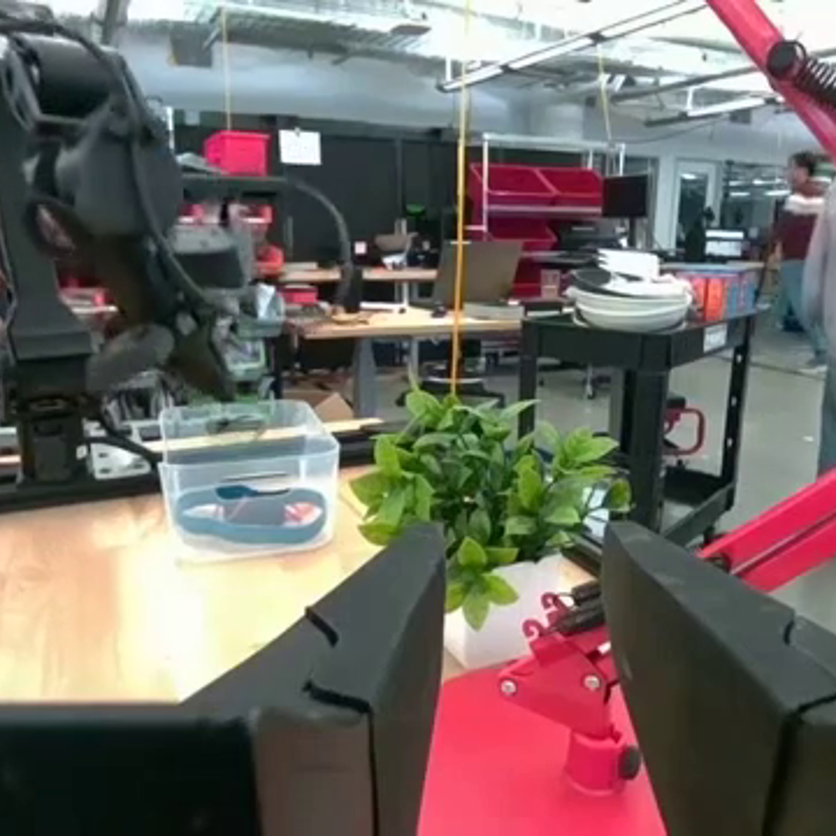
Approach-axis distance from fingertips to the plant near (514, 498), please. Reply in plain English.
Counting only the direction the gripper points, the plant near (514, 498) is ahead of the jaw tips by 10 in.
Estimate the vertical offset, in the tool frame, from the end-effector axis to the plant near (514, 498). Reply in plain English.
The gripper's vertical error to the plant near (514, 498), expressed in its own frame, is 5 in down.
